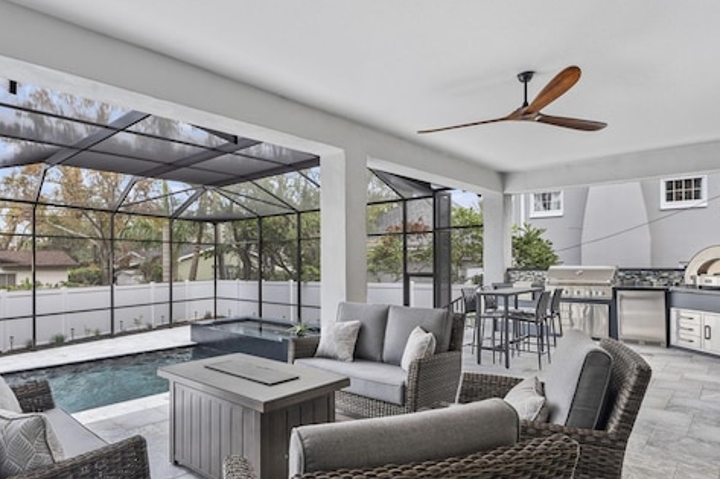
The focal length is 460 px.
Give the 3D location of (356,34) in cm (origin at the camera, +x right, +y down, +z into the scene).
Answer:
(-4, -146, 337)

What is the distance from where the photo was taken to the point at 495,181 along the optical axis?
8.20 meters

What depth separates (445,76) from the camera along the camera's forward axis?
4.19 metres

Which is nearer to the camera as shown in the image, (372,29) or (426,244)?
(372,29)

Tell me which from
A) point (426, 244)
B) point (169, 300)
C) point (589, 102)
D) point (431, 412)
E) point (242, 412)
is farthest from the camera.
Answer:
point (169, 300)

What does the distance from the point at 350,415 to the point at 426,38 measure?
297 cm

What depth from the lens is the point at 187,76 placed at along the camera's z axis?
372 centimetres

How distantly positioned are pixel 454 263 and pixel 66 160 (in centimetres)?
637

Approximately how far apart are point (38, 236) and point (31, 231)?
0.48 feet

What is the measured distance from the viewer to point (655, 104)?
5097 mm

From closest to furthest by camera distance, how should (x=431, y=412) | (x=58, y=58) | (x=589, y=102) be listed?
(x=431, y=412)
(x=58, y=58)
(x=589, y=102)

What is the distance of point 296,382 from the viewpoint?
8.96 feet

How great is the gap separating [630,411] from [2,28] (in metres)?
3.94

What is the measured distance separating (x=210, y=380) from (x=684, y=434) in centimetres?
356

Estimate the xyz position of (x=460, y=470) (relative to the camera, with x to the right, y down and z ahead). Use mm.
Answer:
(224, 523, 1028)

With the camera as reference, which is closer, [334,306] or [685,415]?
[685,415]

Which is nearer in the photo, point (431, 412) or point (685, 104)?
point (431, 412)

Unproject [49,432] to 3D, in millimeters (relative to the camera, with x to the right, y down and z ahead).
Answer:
(-1087, 677, 1483)

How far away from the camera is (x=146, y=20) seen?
3.05m

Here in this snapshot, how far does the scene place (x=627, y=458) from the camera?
10.2 feet

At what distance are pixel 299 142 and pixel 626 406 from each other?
3730 mm

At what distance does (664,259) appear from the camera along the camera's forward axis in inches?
437

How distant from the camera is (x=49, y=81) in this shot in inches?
122
